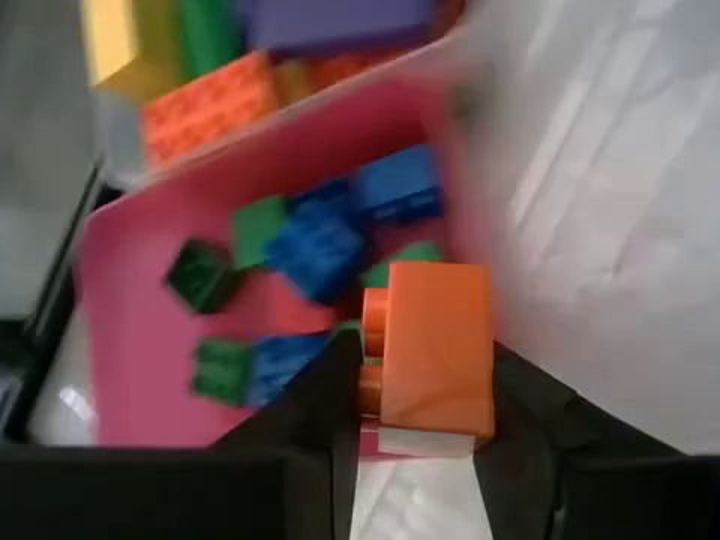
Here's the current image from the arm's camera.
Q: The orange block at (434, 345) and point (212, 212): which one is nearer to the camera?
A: The orange block at (434, 345), I think.
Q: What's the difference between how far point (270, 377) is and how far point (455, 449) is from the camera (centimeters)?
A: 11.8cm, approximately.
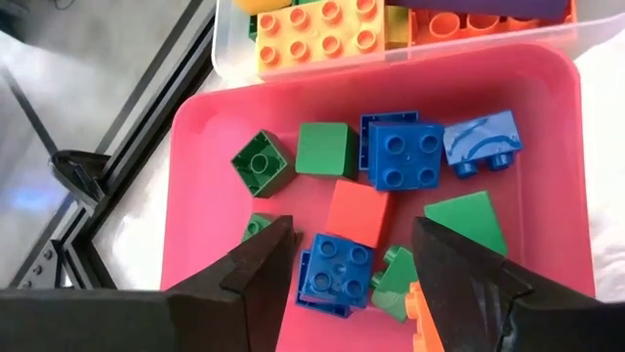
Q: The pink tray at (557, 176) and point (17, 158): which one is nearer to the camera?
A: The pink tray at (557, 176), I think.
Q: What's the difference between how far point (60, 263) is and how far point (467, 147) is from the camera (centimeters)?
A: 13.6cm, approximately.
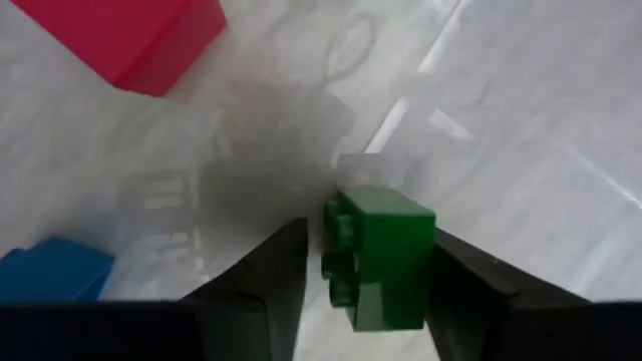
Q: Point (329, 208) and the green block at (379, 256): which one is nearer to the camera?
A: The green block at (379, 256), I think.
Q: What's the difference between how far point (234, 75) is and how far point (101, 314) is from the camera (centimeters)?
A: 6.2cm, approximately.
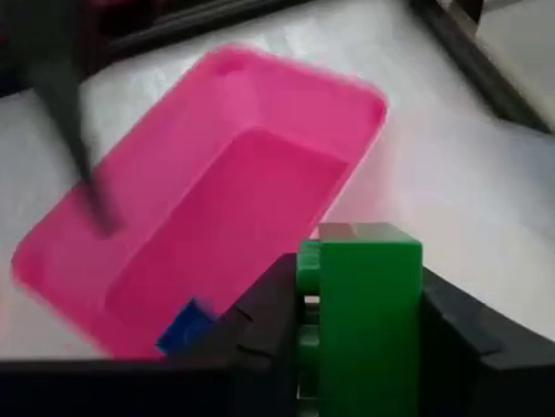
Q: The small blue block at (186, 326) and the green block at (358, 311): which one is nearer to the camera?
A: The green block, I think.
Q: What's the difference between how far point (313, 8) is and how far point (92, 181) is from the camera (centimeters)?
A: 25.4cm, approximately.
